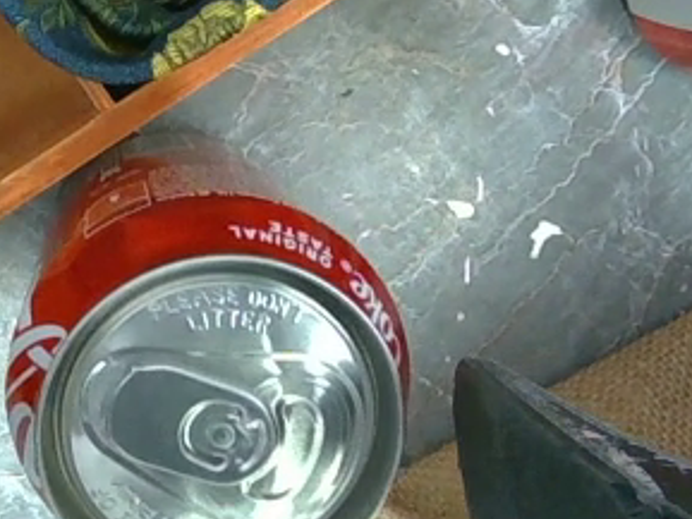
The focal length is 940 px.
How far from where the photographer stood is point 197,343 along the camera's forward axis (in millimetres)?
131

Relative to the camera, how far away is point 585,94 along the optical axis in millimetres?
258

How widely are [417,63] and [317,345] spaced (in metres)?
0.13

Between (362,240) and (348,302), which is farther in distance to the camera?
(362,240)

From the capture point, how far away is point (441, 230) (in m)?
0.26

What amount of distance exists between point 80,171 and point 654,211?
0.16m

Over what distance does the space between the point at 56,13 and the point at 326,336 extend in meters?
0.08

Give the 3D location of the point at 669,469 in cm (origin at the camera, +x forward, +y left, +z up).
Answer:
(10.3, -3.3, -2.2)

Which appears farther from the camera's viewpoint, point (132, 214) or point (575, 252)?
point (575, 252)

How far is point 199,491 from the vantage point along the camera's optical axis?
13.7cm

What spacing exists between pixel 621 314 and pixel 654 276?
0.01m

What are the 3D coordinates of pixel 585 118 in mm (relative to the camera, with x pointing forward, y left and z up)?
(260, -62, 37)

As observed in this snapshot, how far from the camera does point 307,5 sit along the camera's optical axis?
0.612 ft

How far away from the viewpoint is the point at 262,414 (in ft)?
0.44

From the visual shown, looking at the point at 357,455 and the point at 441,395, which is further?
the point at 441,395

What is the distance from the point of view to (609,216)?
0.884 ft

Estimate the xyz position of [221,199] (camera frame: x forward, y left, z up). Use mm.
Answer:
(142, 19, 9)

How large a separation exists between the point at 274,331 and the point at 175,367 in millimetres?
15

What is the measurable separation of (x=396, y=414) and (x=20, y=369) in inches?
2.24

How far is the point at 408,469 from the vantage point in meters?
0.27

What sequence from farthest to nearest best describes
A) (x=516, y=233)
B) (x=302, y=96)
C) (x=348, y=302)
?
(x=516, y=233) > (x=302, y=96) > (x=348, y=302)

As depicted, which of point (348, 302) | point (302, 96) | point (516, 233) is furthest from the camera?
point (516, 233)

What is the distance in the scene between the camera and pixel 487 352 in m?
0.27
